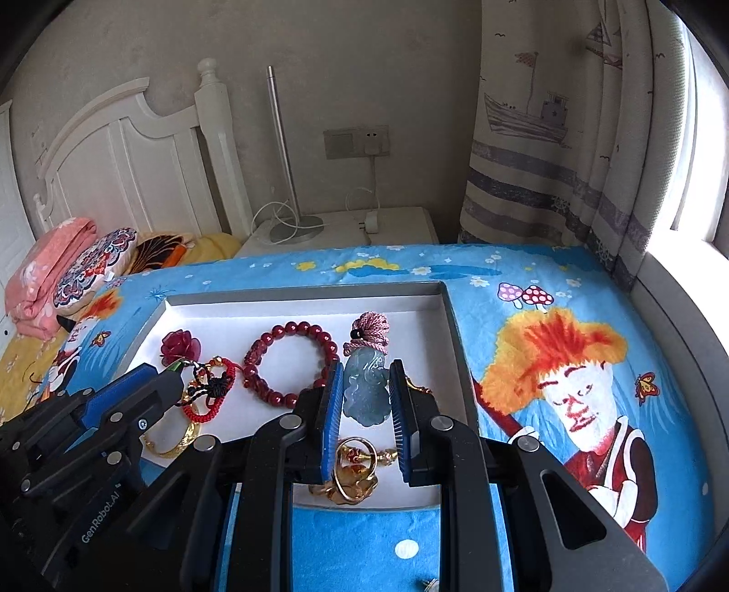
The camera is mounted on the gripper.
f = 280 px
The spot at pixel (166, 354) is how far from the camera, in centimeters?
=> 20.1
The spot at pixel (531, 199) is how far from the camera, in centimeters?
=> 41.2
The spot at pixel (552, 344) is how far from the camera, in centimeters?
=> 20.1
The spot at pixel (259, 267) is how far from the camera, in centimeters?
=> 32.0
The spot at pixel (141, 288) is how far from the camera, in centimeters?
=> 31.6
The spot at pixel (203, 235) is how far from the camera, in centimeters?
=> 77.0
